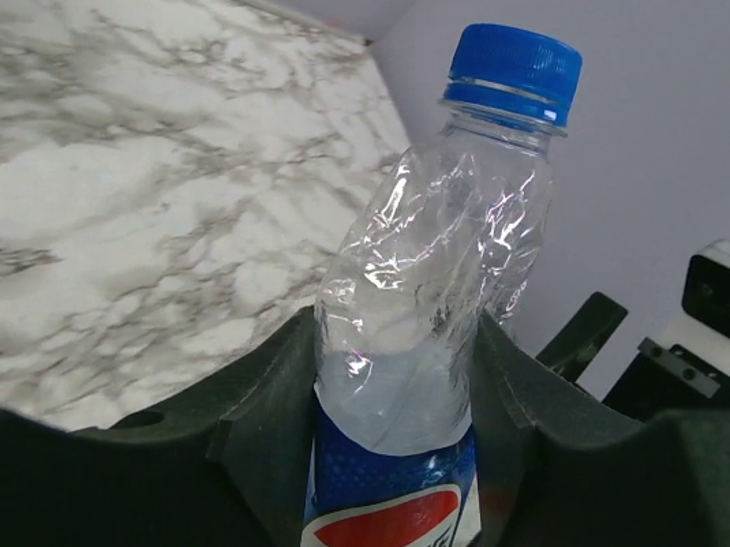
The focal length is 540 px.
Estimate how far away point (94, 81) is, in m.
0.468
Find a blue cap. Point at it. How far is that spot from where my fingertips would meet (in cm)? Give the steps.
Where the fingertips would meet: pixel (395, 320), depth ≈ 14.9 cm
Blue cap: pixel (506, 68), depth ≈ 13.3 cm
Forward = object depth − fingertip depth = 13.3 − 14.9 = -1.6 cm
Right of the fingertips ≈ 2.9 cm
Down from the fingertips ≈ -6.5 cm
Straight-line distance = √(forward² + right² + down²) = √((-1.6)² + 2.9² + (-6.5)²) = 7.3 cm
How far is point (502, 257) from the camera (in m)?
0.141
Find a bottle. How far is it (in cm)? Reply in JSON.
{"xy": [440, 251], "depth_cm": 13.7}
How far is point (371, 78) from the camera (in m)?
0.859
